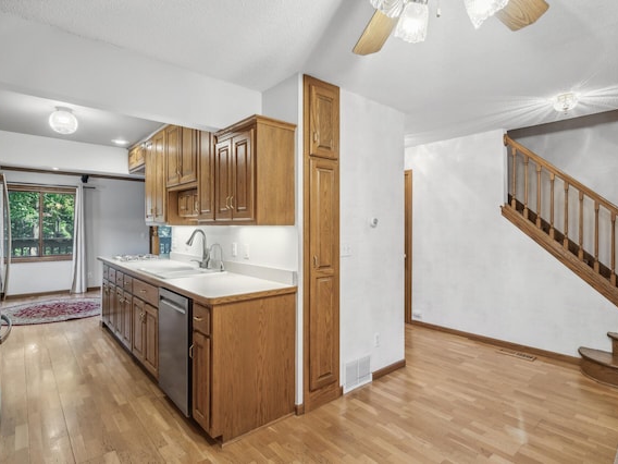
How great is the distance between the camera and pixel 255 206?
2.47m

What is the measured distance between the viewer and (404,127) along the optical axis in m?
3.71

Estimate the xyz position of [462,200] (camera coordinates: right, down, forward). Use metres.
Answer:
(1.90, -0.38, 4.25)

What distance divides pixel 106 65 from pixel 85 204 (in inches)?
229

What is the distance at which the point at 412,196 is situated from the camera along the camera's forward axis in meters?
4.73

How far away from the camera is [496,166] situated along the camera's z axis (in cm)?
396

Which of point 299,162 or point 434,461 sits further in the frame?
point 299,162

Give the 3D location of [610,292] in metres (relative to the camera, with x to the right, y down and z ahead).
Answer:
(2.87, 0.57, 3.24)

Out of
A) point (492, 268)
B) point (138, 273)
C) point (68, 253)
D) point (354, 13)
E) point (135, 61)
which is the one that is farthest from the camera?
point (68, 253)

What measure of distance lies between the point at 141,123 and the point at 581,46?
4.21 meters

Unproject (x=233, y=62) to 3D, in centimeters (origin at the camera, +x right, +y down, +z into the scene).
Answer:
(-52, -118, 246)

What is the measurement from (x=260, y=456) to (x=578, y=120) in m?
4.75

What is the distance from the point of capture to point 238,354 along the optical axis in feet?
7.45

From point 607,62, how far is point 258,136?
96.9 inches

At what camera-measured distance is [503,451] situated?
208cm

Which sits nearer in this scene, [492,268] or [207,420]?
[207,420]

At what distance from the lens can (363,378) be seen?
3006mm

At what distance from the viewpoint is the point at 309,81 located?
2.62 m

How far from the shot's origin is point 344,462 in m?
2.01

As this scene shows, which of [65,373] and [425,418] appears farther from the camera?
[65,373]

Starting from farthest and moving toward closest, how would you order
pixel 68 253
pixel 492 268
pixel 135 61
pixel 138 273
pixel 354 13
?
1. pixel 68 253
2. pixel 492 268
3. pixel 138 273
4. pixel 135 61
5. pixel 354 13

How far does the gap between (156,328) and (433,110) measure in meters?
3.14

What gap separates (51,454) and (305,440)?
1.51 m
